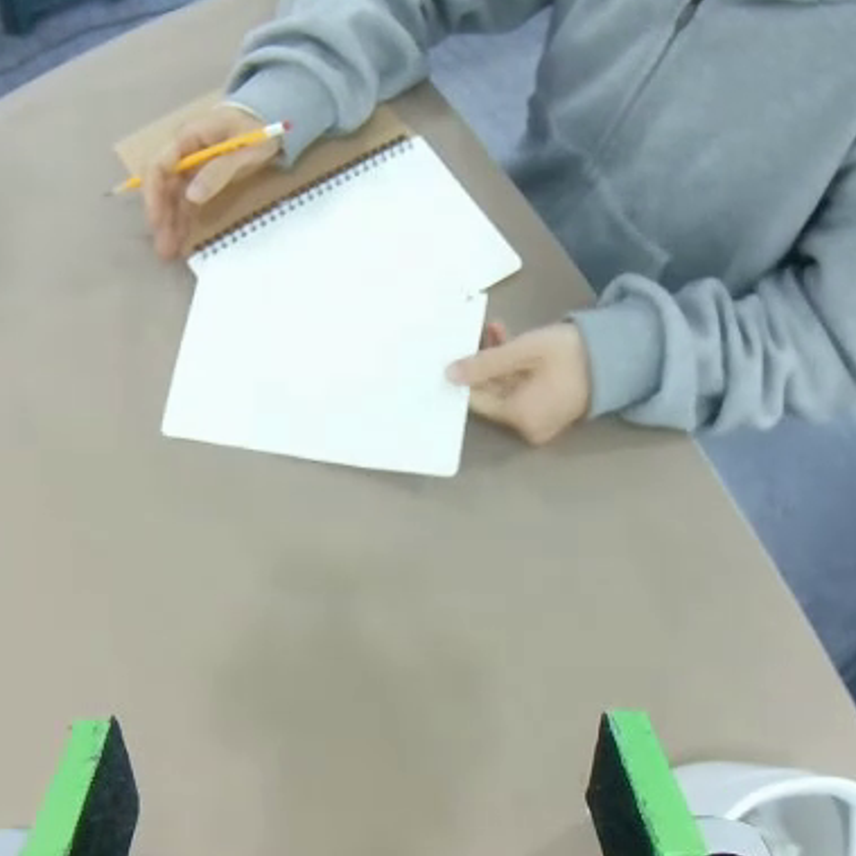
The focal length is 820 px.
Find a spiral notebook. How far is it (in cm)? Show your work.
Position in the image: (339, 294)
Opposite edges: (191, 266), (485, 316)
Size in pixels = sqrt((485 - 191)^2 + (316 - 266)^2) = 298 px
Physical size: about 22.1 cm
Distance from the camera = focal length * physical size / size in pixels = 820 * 22.1 / 298 = 60.8 cm
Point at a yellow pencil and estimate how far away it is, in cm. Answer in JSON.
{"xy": [269, 132], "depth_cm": 51.9}
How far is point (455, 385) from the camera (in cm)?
57.1
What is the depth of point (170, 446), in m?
0.547
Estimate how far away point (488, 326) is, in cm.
57.3
